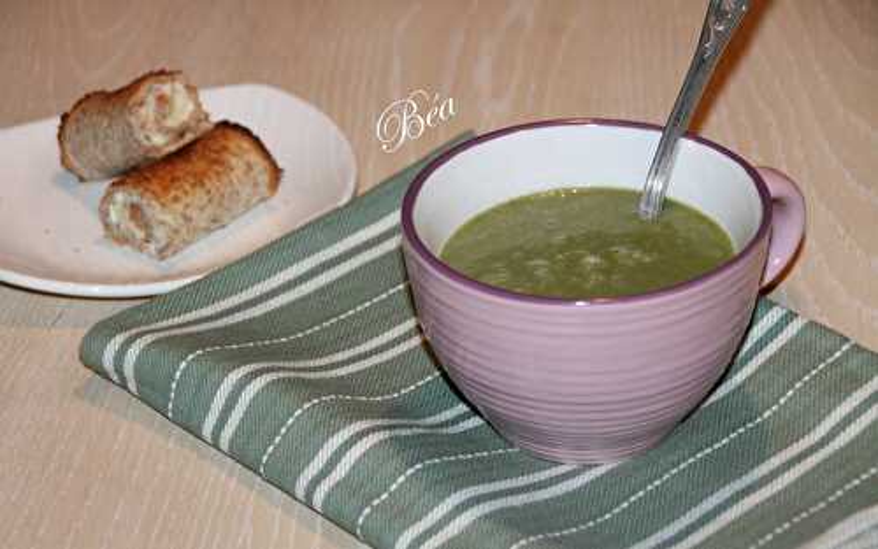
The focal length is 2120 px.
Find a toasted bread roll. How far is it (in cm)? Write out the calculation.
Pixel: (190, 192)
Edges: (106, 232), (269, 153)
Span in the image = sqrt((269 - 106)^2 + (232 - 153)^2) = 181 px
Actual span: about 7.7 cm
Depth = focal length * actual span / span in the image = 2120 * 7.7 / 181 = 90.2 cm
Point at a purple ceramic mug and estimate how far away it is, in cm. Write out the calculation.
Pixel: (592, 341)
Edges: (424, 327), (799, 239)
Span in the image = sqrt((799 - 424)^2 + (327 - 239)^2) = 385 px
Actual span: about 11.7 cm
Depth = focal length * actual span / span in the image = 2120 * 11.7 / 385 = 64.4 cm
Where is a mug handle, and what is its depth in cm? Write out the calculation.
Pixel: (782, 223)
Edges: (771, 285), (784, 174)
Span in the image = sqrt((784 - 771)^2 + (285 - 174)^2) = 112 px
Actual span: about 3.6 cm
Depth = focal length * actual span / span in the image = 2120 * 3.6 / 112 = 68.1 cm
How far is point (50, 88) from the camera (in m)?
1.040
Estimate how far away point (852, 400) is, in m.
0.676
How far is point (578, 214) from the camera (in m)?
0.708
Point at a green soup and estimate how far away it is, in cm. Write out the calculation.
Pixel: (585, 244)
Edges: (445, 248), (729, 244)
Span in the image = sqrt((729 - 445)^2 + (248 - 244)^2) = 284 px
Actual span: about 9.2 cm
Depth = focal length * actual span / span in the image = 2120 * 9.2 / 284 = 68.7 cm
